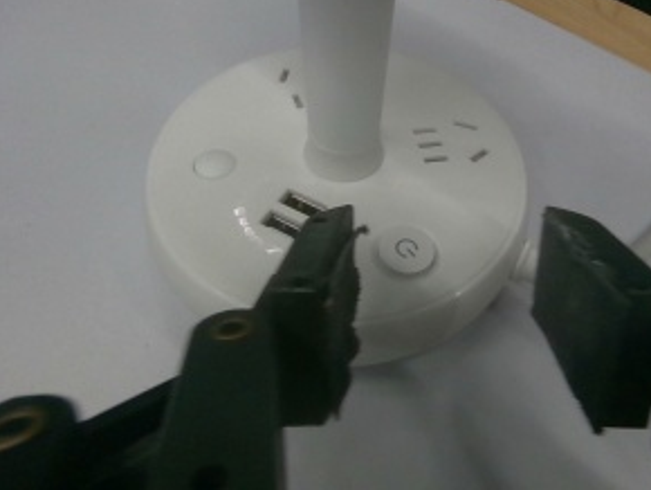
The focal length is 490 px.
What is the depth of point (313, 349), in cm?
7.5
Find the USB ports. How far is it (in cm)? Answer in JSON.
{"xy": [304, 203], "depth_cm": 13.8}
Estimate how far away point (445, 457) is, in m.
0.13
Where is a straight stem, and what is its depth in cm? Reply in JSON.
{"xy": [344, 52], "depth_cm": 11.3}
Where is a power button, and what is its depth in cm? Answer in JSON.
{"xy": [407, 250], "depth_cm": 13.2}
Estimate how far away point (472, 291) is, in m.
0.13
